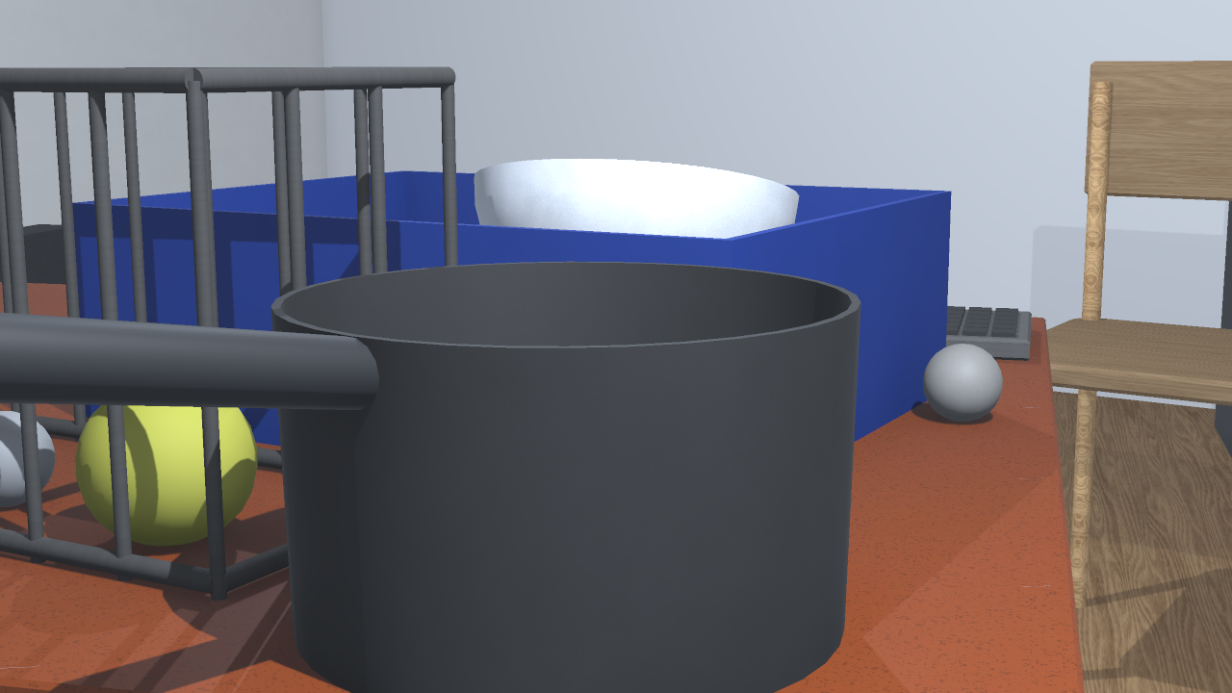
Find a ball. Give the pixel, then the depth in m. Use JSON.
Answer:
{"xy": [962, 382], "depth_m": 0.849}

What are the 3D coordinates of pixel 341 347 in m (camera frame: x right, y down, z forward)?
(-0.079, 0.000, 0.458)

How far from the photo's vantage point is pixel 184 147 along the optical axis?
4929 millimetres

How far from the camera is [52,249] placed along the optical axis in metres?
3.904

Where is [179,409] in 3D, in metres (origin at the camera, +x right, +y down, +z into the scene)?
(-0.173, 0.025, 0.628)

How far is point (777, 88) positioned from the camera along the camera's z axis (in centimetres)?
447.2

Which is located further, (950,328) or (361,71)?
(950,328)

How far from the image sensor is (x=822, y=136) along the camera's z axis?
4417 mm

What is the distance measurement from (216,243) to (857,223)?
0.330 metres

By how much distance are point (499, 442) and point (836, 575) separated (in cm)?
13.5

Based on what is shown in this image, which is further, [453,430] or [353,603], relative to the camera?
[353,603]

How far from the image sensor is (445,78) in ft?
2.227

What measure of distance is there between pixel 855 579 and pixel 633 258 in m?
0.180

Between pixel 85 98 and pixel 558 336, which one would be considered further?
pixel 85 98

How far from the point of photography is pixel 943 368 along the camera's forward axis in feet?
2.805

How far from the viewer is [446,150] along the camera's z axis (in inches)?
27.18

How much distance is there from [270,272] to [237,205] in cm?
18.6

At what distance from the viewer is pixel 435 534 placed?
0.467m
